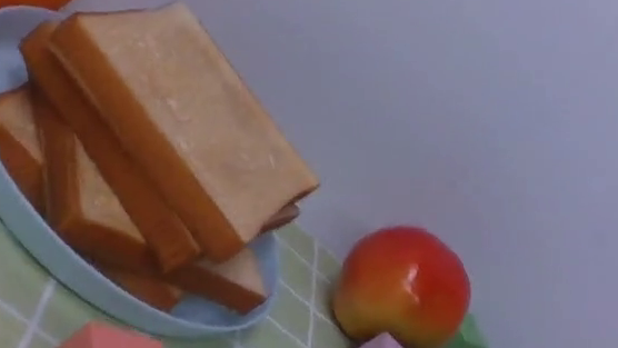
[request] which is nearer, the surface at (200, 123) or the surface at (412, 329)
[reply] the surface at (200, 123)
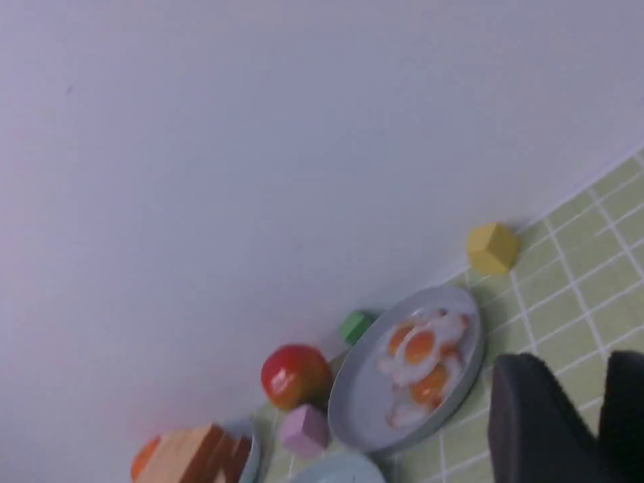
[request] which is nearer, the surface at (304, 58) or the surface at (369, 351)
[reply] the surface at (304, 58)
